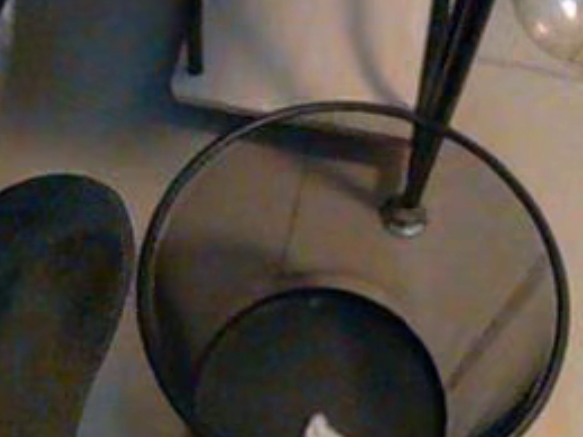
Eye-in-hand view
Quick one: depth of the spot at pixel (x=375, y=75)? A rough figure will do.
I'd estimate 80 cm.
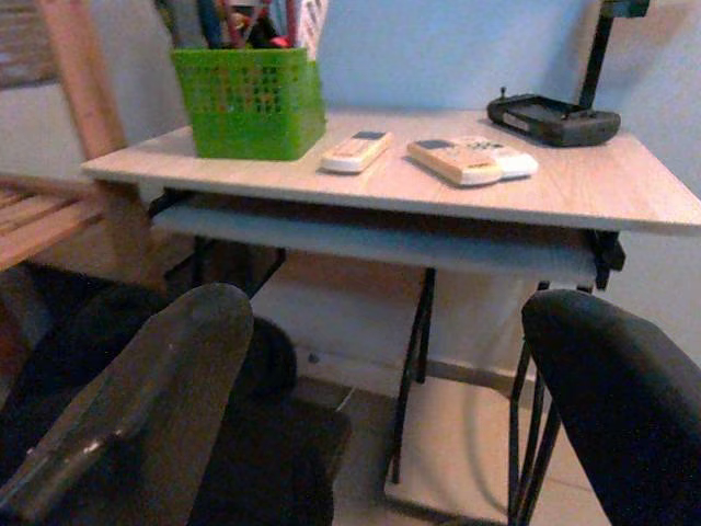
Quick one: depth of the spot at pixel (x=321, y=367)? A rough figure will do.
I'd estimate 75 cm.
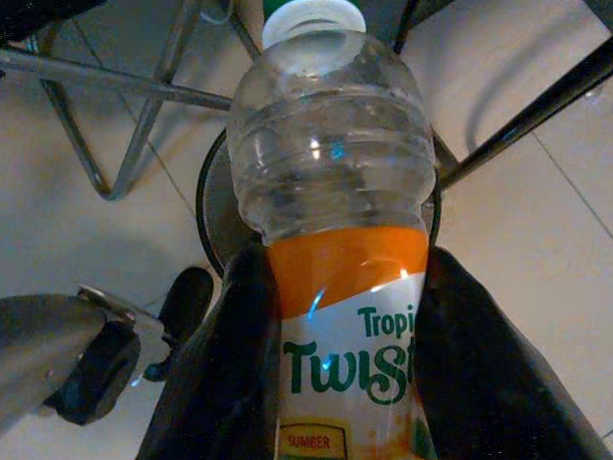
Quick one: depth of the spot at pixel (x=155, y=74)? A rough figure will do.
I'd estimate 43 cm.
